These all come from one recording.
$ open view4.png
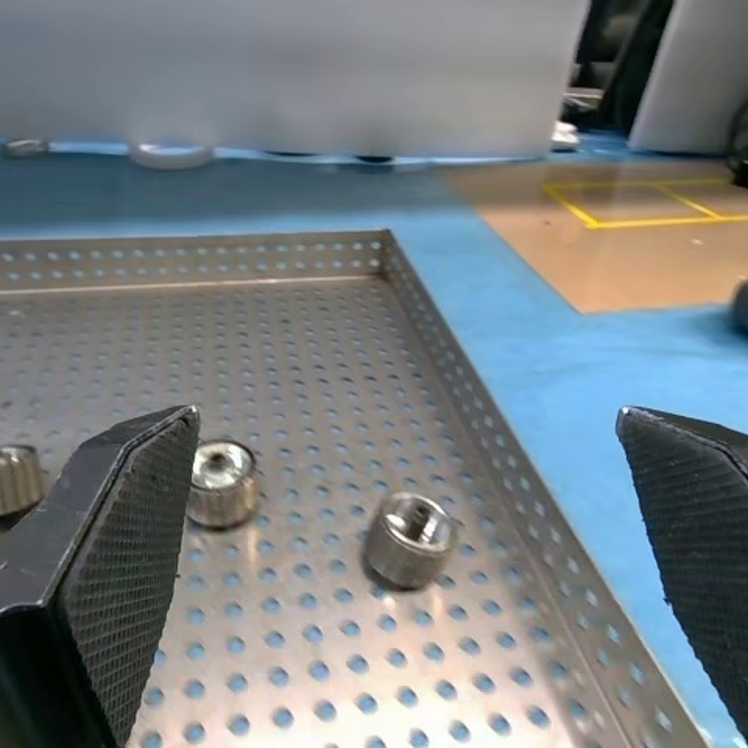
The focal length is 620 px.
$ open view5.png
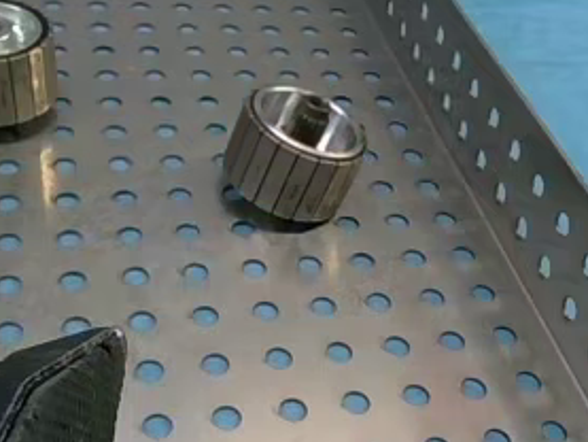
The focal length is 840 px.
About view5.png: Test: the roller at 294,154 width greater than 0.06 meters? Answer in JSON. {"answer": false}
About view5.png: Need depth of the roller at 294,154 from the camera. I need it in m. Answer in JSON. {"answer_m": 0.213}
